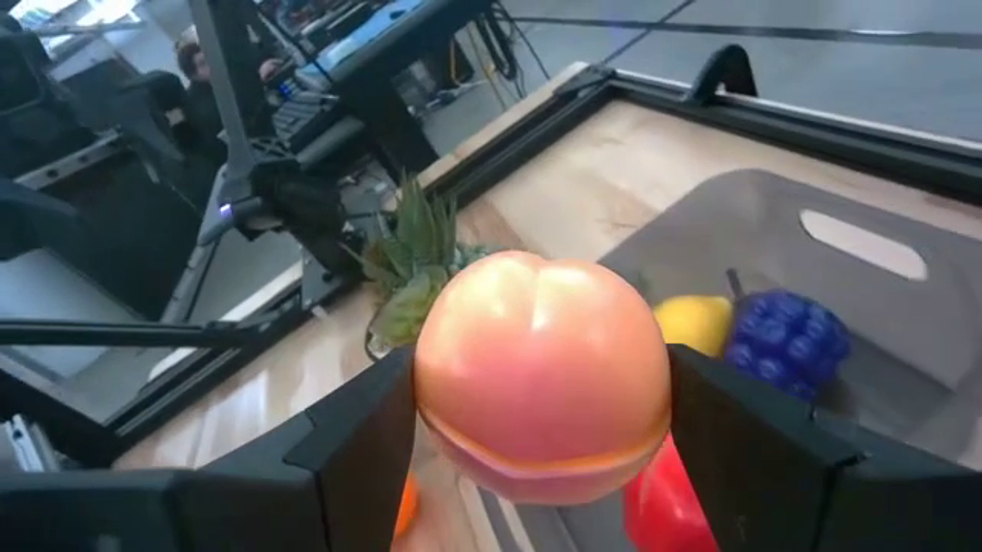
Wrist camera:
- I need the width of the peach. Measure in cm.
- It's about 4.8cm across.
- What's the camera's distance to the peach (cm)?
- Depth: 8.5cm.
